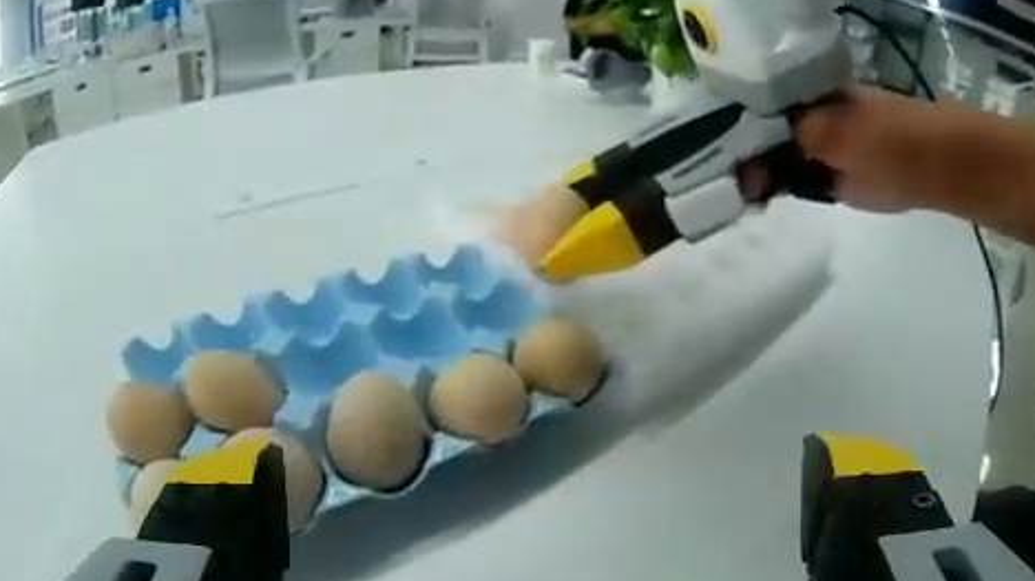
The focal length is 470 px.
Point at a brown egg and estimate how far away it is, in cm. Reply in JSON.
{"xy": [478, 400], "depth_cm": 17.6}
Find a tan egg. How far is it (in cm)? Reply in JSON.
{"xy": [374, 438], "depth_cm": 15.5}
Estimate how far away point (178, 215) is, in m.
0.370
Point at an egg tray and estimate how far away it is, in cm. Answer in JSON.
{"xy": [403, 323], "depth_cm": 24.1}
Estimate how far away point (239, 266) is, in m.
0.315
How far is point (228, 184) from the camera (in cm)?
43.9
